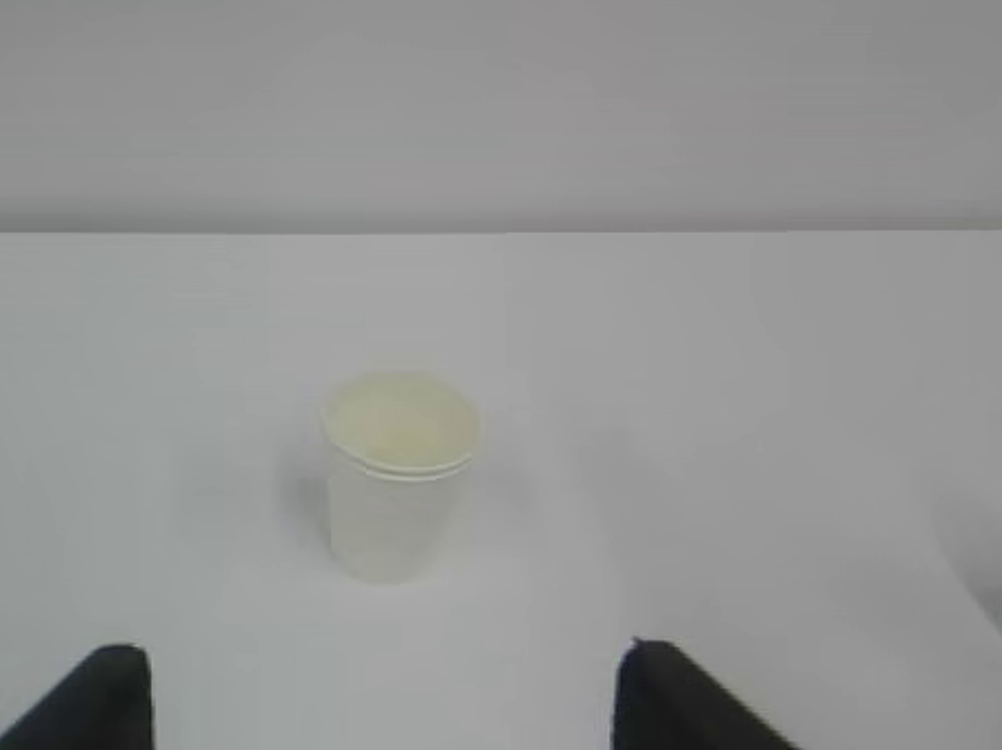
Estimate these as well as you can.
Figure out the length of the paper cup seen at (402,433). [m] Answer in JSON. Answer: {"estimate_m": 0.099}
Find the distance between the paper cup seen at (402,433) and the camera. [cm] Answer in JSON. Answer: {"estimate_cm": 51.4}
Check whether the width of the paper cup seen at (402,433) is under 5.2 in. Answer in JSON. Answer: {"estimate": true}
